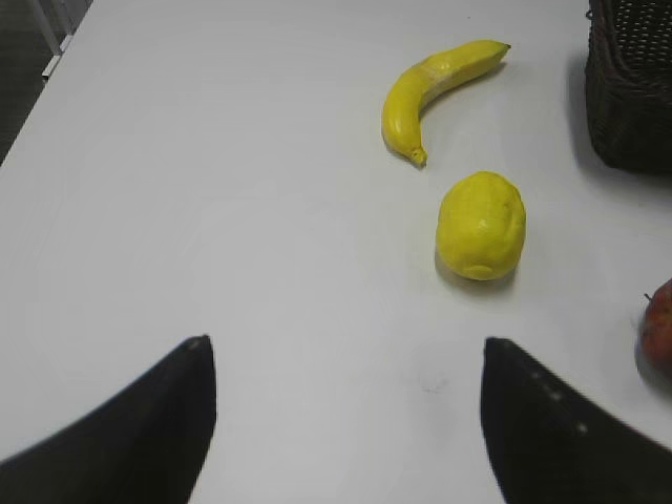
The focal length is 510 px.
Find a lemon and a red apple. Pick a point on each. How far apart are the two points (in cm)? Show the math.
Lemon: at (481, 226), depth: about 33.3 cm
Red apple: at (658, 334), depth: about 30.0 cm
Offset in the image plane: about 11.1 cm
Depth offset = 33.3 - 30.0 = 3.3 cm
Total distance = sqrt(offset in the image plane^2 + depth offset^2) = sqrt(11.1^2 + 3.3^2) = 11.6 cm
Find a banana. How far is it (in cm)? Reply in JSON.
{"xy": [433, 92], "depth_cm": 47.7}
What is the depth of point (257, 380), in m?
0.339
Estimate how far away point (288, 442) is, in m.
0.313
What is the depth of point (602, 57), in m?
0.380
